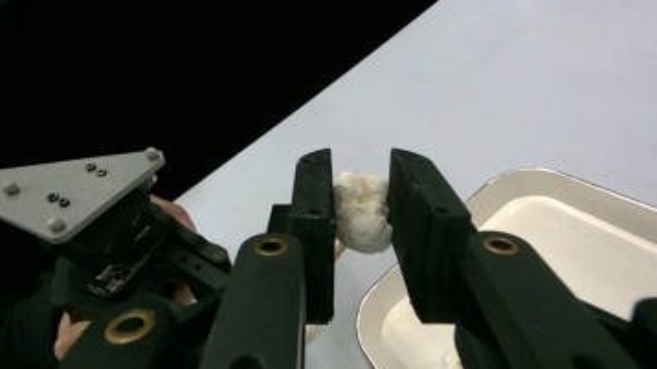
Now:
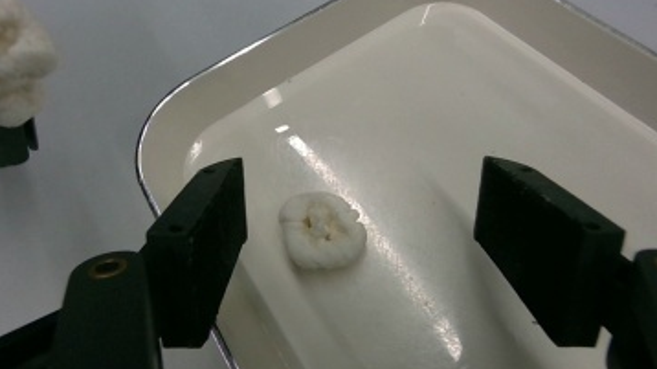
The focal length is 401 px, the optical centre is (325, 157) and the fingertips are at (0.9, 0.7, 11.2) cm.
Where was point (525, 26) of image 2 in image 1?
[585, 204]
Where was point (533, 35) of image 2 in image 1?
[592, 210]
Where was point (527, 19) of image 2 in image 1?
[583, 200]
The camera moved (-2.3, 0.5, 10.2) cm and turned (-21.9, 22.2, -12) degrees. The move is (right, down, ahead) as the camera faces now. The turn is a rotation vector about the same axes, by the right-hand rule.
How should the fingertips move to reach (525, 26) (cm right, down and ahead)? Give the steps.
In image 1: (585, 204)
Lens distortion: small
With the camera's turn undone = (585, 204) rotated by (21.9, -22.2, 12) degrees = (404, 83)
Disparity in x = 404 − 525 = -121 px
Pixels from centre = 404 − 325 = 79 px
Depth = (focal length × move right − pixels from centre × move ahead) / disparity = (401 × (-2.3) − 79 × 10.2) / (-121) = (-922.3 − 805.8) / (-121) = -1728.1 / (-121) = 14.3 cm
Right of the camera = (x − centre x) × depth / focal length = (525 − 325) × 14.3 / 401 = 7.1 cm
Down from the camera = (y − centre y) × depth / focal length = (26 − 157) × 14.3 / 401 = -4.7 cm
Offset = (right, down, depth) − fingertips = (7.1, -4.7, 14.3) − (0.9, 0.7, 11.2) = (6.2, -5.4, 3.1) cm
Would closing now pinch that exact spot? no
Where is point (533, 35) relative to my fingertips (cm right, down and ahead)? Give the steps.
In image 1: (592, 210)
Lens distortion: small
With the camera's turn undone = (592, 210) rotated by (21.9, -22.2, 12) degrees = (408, 89)
Disparity in x = 408 − 533 = -125 px
Pixels from centre = 408 − 325 = 83 px
Depth = (focal length × move right − pixels from centre × move ahead) / disparity = (401 × (-2.3) − 83 × 10.2) / (-125) = (-922.3 − 846.6) / (-125) = -1768.9 / (-125) = 14.2 cm
Right of the camera = (x − centre x) × depth / focal length = (533 − 325) × 14.2 / 401 = 7.4 cm
Down from the camera = (y − centre y) × depth / focal length = (35 − 157) × 14.2 / 401 = -4.3 cm
Offset = (right, down, depth) − fingertips = (7.4, -4.3, 14.2) − (0.9, 0.7, 11.2) = (6.5, -5.0, 3.0) cm
Would closing now pinch that exact spot? no
